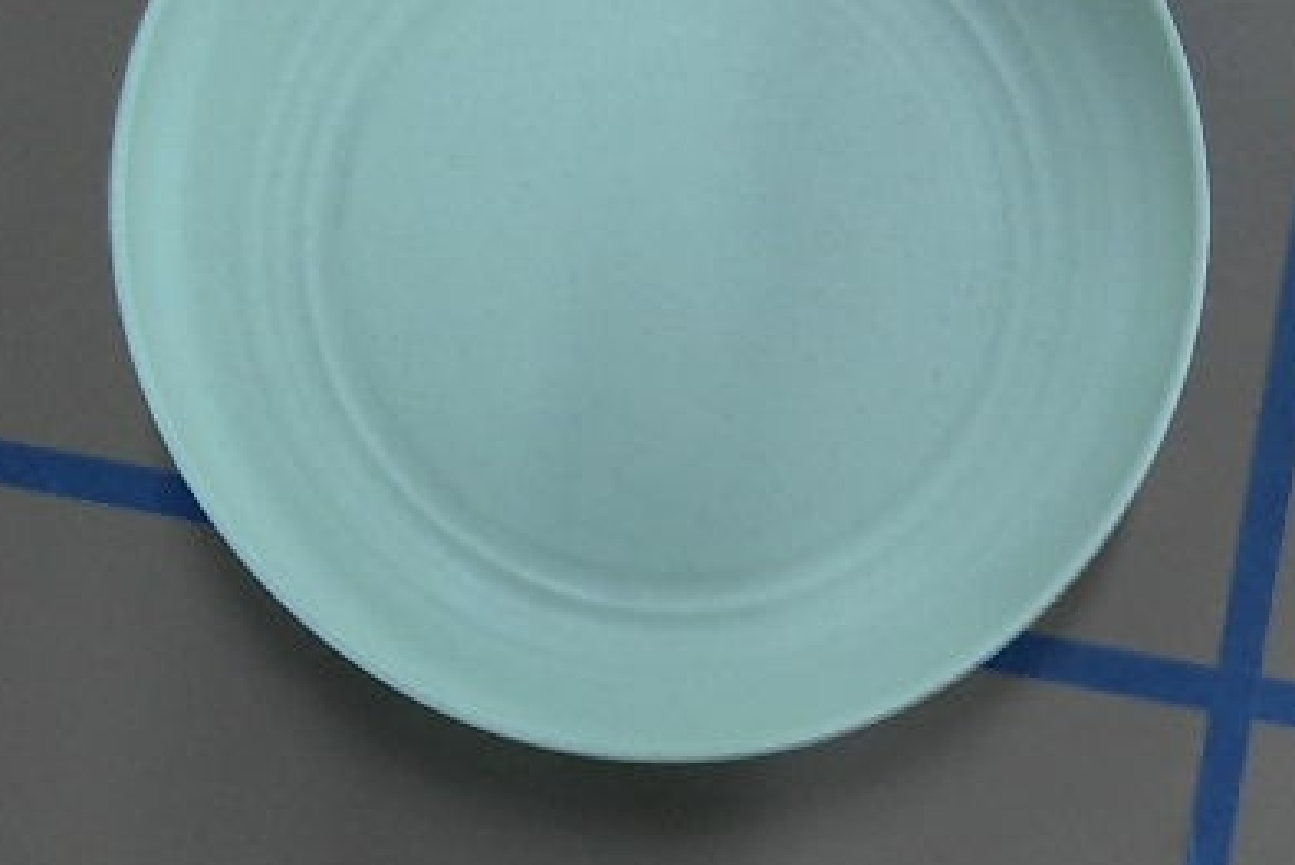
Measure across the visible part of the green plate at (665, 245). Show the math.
Real span ≈ 22.7 cm
Edges: (123, 297), (1198, 297)
Span in the image = 1198 - 123 = 1075 px
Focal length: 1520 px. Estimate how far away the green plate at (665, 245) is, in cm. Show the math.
Depth = focal length · real span / span in the image = 1520 · 22.7 / 1075 = 32.1 cm
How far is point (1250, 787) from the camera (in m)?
0.352
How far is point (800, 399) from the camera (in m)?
0.345
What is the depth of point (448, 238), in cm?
34.1
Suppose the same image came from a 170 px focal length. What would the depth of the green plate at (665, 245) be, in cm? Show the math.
Depth = focal length · real span / span in the image = 170 · 22.7 / 1075 = 3.6 cm
